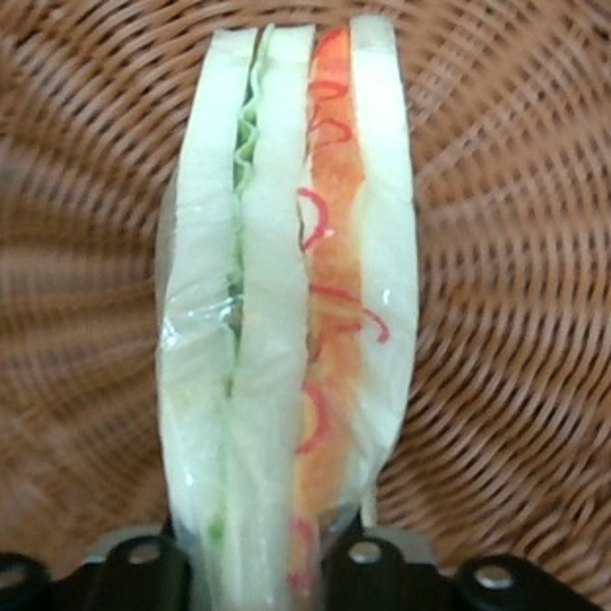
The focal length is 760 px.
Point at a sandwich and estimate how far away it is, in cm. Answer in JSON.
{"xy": [290, 302], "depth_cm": 14.7}
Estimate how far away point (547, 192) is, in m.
0.23
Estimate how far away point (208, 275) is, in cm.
15.0
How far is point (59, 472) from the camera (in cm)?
25.2
